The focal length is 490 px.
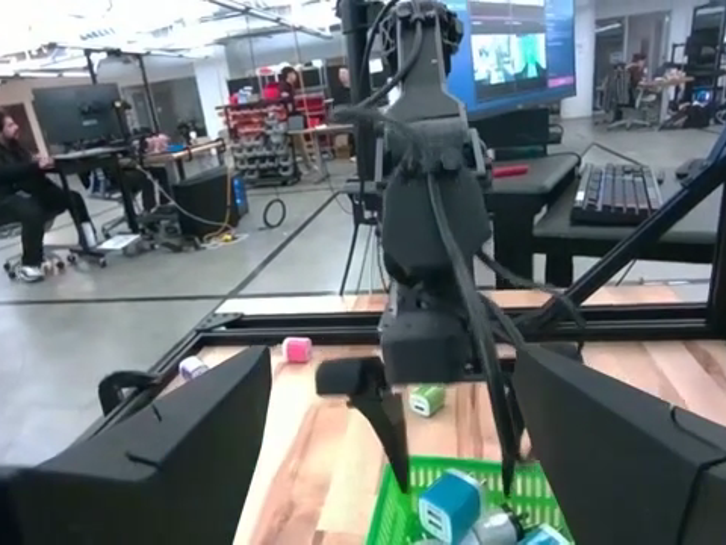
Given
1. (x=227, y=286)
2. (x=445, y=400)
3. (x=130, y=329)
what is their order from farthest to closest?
(x=227, y=286)
(x=130, y=329)
(x=445, y=400)

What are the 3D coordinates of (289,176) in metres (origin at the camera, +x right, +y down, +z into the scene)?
(-0.845, -1.098, 5.604)

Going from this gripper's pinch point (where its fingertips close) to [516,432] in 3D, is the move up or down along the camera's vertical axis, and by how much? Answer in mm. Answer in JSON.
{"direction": "down", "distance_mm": 90}

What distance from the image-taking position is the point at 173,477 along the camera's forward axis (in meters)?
0.06

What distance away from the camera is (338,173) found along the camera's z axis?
5.96m

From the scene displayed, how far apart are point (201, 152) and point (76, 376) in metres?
2.83

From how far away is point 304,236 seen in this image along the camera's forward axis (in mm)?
4501

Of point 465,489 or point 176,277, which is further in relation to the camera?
point 176,277

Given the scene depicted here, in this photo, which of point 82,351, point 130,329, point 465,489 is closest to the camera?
point 465,489

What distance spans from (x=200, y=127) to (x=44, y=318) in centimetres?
281.8

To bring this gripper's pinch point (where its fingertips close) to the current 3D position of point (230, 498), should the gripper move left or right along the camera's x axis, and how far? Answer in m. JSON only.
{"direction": "left", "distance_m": 0.030}

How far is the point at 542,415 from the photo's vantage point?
9.4 centimetres

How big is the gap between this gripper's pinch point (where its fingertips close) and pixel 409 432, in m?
0.44

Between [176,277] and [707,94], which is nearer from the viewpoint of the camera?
[176,277]

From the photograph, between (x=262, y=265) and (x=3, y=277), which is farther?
(x=3, y=277)

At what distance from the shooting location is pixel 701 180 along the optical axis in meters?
0.57

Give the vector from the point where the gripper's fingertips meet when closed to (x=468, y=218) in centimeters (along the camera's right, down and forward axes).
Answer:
(5.3, -5.1, 17.4)

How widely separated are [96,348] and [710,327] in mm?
2968

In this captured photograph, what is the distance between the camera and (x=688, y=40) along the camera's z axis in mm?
5303

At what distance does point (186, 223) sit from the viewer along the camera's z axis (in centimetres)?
469.1

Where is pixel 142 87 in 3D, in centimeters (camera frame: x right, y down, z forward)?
(-235.9, -198.3, 517.0)

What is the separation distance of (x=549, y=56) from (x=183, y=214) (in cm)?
401.5

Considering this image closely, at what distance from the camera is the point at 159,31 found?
16.729 ft

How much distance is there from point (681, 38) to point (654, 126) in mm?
914

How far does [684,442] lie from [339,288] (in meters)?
3.19

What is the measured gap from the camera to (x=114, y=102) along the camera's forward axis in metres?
4.00

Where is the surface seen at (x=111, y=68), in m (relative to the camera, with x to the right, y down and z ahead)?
(-2.693, -2.173, 5.144)
